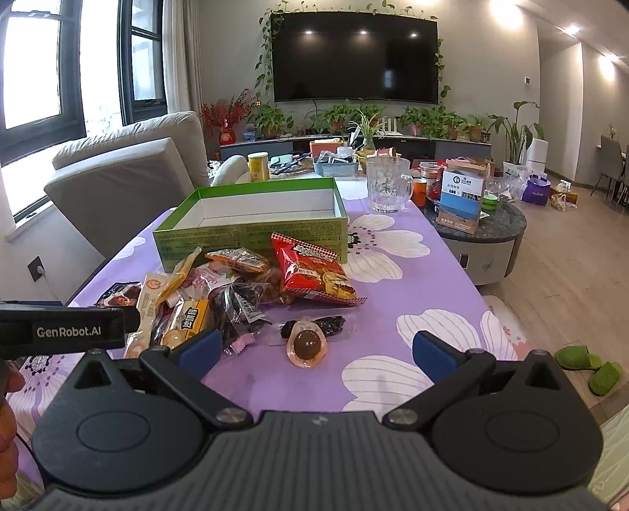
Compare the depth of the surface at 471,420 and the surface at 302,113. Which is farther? the surface at 302,113
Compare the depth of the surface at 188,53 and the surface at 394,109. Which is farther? the surface at 394,109
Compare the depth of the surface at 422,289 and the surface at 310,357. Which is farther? the surface at 422,289
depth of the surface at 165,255 387 mm
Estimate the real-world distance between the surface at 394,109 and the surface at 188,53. 2030 mm
